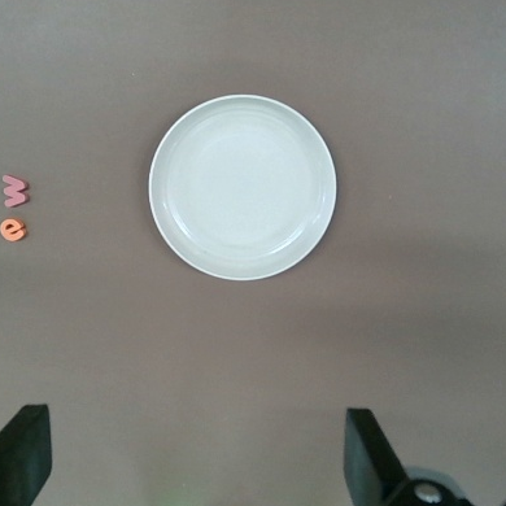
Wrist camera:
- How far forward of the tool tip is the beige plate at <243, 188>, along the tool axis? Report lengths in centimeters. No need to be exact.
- The beige plate at <243, 188> is 40 centimeters ahead.
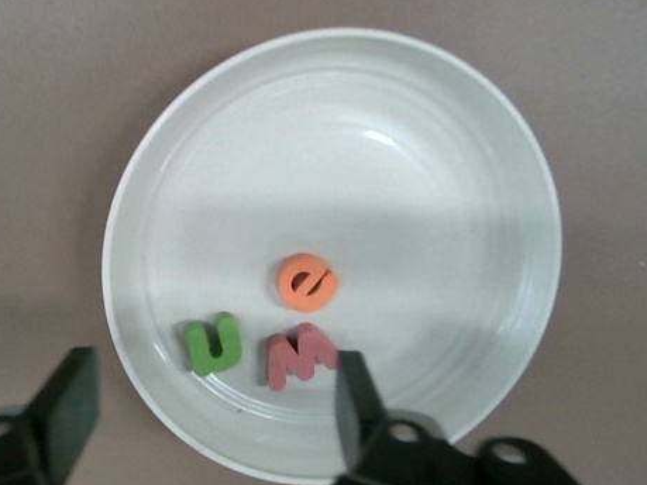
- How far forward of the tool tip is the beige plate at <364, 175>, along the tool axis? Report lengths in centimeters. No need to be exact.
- The beige plate at <364, 175> is 9 centimeters ahead.
